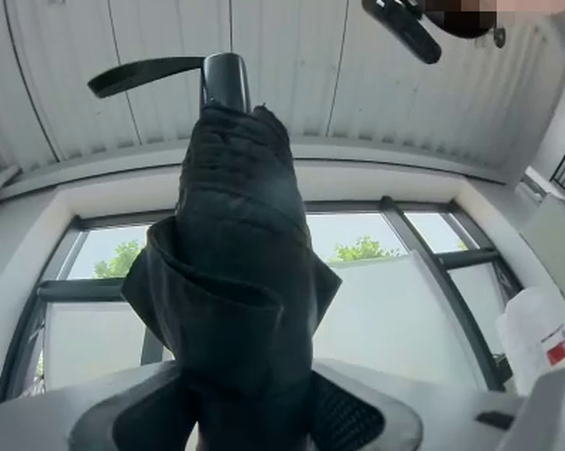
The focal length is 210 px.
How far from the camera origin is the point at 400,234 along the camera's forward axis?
60.09 inches

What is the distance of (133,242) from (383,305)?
1.660 metres

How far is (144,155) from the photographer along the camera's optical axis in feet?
3.995

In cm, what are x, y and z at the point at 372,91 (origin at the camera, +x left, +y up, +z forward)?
(-67.5, 98.2, 145.0)

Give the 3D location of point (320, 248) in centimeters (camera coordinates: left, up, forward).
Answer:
(-25.5, -14.8, 141.6)

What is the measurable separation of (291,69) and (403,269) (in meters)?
1.465

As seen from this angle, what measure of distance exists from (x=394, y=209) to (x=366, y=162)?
16.32 inches

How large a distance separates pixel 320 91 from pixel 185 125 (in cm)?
96.2

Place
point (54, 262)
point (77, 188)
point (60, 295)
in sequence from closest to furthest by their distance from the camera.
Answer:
point (60, 295)
point (54, 262)
point (77, 188)

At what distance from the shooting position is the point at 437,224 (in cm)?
182.7

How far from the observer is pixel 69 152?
3.757ft

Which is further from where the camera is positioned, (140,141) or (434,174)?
(434,174)

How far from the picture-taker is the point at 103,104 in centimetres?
105.4

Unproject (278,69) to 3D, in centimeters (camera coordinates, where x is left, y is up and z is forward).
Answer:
(-0.3, 101.5, 125.7)

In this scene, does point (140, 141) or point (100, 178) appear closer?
point (100, 178)

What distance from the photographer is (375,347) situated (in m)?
0.928

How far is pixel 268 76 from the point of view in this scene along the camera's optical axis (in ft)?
4.177

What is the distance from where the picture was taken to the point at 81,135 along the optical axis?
1116 mm

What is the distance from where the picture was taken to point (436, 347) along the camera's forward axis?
931mm

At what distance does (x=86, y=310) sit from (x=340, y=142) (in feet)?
6.686

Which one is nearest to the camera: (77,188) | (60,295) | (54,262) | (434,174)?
(60,295)

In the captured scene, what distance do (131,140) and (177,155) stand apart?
423mm

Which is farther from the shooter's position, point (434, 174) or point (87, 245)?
point (434, 174)
